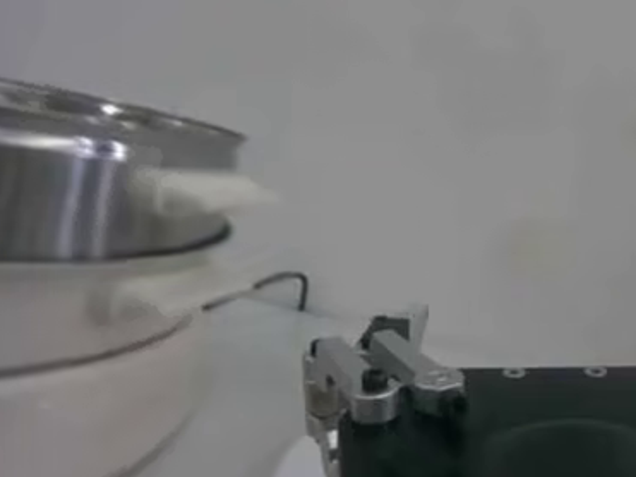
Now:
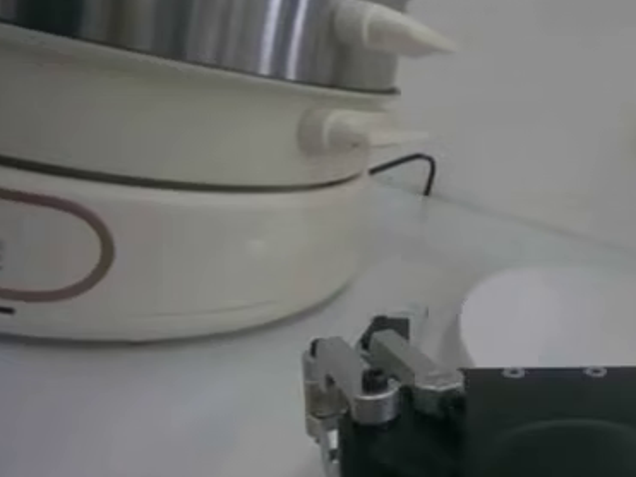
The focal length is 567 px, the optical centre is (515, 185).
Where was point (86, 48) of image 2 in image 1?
out of view
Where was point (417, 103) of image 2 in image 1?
[291, 218]
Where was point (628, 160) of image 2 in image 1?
[498, 269]
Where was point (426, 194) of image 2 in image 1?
[300, 309]
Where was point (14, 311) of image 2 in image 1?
out of view
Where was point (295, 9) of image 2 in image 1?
[91, 193]
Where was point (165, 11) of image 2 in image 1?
out of view
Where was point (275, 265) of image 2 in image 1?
[69, 438]
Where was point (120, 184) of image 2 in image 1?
out of view
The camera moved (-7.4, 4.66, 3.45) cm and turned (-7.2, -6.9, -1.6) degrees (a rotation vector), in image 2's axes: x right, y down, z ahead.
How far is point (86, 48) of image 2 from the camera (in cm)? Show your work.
Match in image 1: out of view, so can't triangulate
Depth by eye ≈ 23.0 cm
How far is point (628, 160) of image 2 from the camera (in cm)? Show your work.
Match in image 1: (498, 269)
Lens distortion: small
With the camera's turn undone = (498, 269) rotated by (7.2, 6.9, 1.6) degrees = (565, 198)
Shift in x = 565 - 628 = -63 px
Pixels from centre = 565 - 515 = 50 px
Depth = (focal length · move right - pixels from centre · move ahead) / shift = (567 · (-7.4) - 50 · 3.45) / (-63) = (-4195.8 - 172.5) / (-63) = -4368.3 / (-63) = 69.3 cm
